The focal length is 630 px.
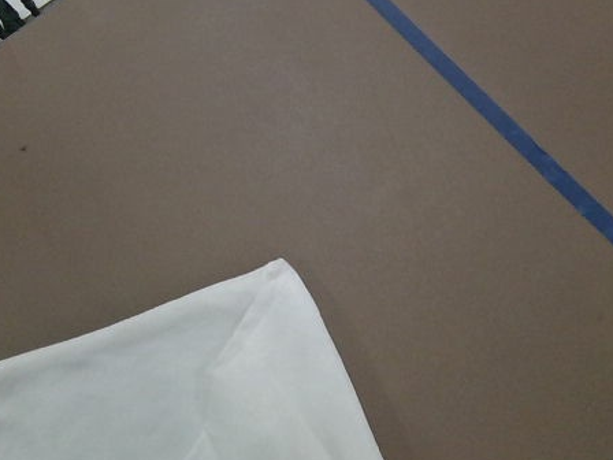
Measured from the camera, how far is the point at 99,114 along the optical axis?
37.3cm

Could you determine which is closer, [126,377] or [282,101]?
[126,377]

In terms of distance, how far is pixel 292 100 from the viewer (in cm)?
35.2

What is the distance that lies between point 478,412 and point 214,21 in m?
0.265

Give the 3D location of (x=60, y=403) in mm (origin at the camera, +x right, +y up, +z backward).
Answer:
(-121, -85, -309)

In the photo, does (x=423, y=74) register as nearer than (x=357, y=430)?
No

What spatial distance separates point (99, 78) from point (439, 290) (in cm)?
23.7

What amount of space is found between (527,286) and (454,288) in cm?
3.3

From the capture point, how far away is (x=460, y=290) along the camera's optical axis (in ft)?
0.972

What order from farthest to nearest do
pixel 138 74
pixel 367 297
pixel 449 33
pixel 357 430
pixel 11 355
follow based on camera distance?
1. pixel 138 74
2. pixel 449 33
3. pixel 11 355
4. pixel 367 297
5. pixel 357 430

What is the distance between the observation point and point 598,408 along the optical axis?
267mm

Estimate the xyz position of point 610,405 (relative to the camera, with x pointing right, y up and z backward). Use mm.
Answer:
(130, -75, -266)

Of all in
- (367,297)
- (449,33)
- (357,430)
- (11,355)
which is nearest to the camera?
(357,430)

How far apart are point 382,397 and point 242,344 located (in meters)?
0.070

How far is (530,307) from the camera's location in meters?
0.288

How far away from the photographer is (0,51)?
0.405m

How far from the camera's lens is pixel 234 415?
0.943ft

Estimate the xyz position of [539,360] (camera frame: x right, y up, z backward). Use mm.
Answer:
(104, -58, -278)

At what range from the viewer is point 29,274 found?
13.46 inches

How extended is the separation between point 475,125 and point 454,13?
0.234ft

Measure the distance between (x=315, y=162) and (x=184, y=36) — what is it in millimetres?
121

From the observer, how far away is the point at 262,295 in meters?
0.309

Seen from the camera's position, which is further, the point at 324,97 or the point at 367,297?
the point at 324,97
